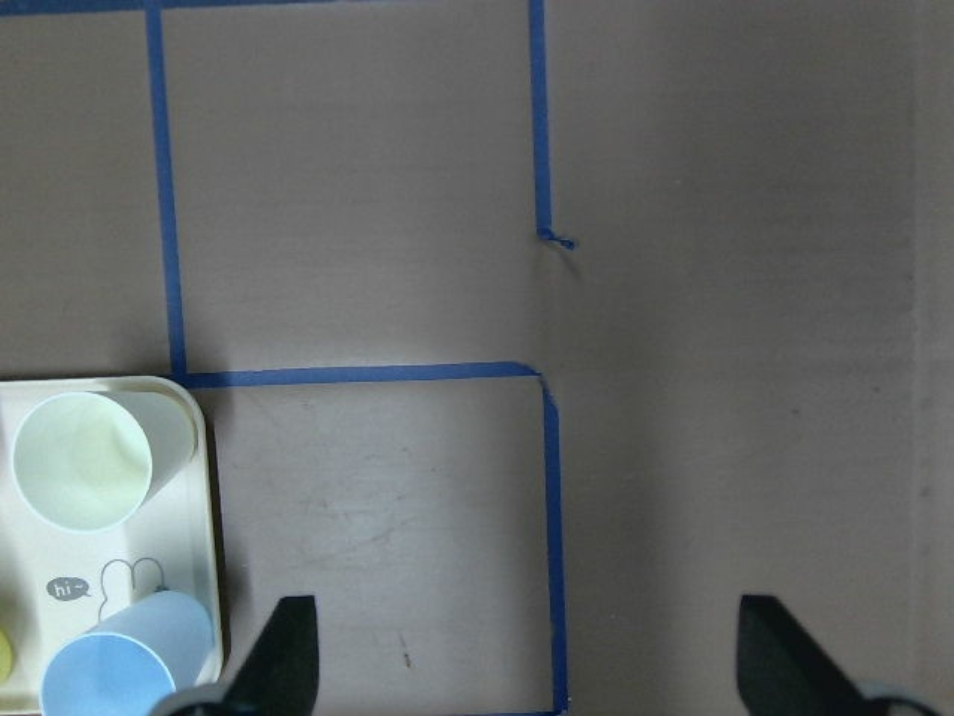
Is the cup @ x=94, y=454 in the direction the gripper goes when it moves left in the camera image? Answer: yes
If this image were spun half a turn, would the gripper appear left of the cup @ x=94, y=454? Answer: yes
